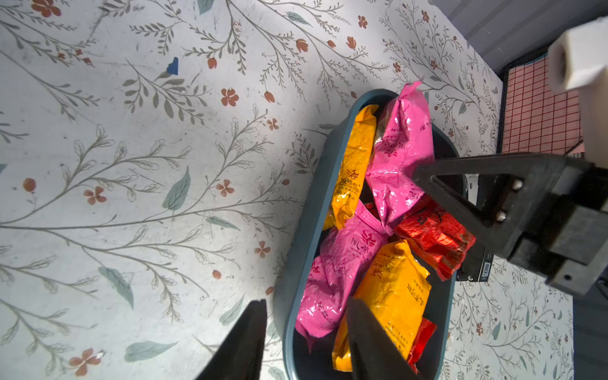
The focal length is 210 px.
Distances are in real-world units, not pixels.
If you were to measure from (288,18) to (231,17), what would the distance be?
2.48 inches

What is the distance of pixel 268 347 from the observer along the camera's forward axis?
0.628 ft

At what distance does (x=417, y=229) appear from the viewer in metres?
0.189

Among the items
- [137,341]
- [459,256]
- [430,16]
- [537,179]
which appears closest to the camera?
[537,179]

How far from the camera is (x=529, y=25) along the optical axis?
0.392 meters

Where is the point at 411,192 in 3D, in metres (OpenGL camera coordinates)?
(0.099, -0.002, -0.194)

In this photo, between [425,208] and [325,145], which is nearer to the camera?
[425,208]

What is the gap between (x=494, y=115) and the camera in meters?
0.416

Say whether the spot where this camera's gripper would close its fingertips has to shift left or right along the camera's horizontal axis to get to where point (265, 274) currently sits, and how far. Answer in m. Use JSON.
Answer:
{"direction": "left", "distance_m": 0.035}

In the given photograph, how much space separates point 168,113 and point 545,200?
0.896 ft

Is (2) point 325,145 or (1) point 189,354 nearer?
(1) point 189,354

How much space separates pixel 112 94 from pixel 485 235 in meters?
0.291

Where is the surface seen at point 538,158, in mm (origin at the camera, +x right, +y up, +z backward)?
(145, 18, -132)

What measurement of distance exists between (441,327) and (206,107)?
0.950ft

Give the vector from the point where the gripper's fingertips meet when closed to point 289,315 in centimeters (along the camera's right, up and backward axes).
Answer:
(-0.9, -2.5, -4.1)

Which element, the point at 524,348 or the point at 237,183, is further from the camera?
the point at 524,348

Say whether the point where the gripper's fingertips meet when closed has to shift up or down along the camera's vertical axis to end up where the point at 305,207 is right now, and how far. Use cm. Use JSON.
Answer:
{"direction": "up", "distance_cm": 3.4}

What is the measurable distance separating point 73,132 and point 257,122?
13.3cm

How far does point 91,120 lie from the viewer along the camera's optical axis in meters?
0.154

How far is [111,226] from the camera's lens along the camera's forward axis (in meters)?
0.153

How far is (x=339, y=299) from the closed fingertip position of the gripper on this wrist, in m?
0.093

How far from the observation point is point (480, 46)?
435 millimetres

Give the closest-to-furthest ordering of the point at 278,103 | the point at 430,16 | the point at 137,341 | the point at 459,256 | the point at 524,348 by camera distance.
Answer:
the point at 137,341 → the point at 459,256 → the point at 278,103 → the point at 430,16 → the point at 524,348

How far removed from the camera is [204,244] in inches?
7.00

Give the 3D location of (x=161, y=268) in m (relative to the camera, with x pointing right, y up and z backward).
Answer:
(-0.109, -0.056, -0.163)

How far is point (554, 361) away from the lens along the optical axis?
423 millimetres

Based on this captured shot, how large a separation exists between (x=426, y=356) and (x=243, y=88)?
0.967ft
